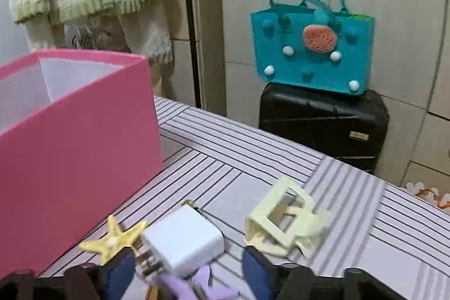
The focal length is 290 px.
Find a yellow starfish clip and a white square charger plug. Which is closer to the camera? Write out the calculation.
Yellow starfish clip: at (114, 238), depth ~ 21.7 cm
White square charger plug: at (186, 243), depth ~ 19.4 cm
Compare the depths: 19.4 < 21.7
Answer: white square charger plug
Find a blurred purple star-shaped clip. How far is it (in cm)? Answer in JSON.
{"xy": [191, 299], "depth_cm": 17.4}
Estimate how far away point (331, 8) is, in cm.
66.4
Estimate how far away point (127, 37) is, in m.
1.120
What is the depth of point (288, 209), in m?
0.206
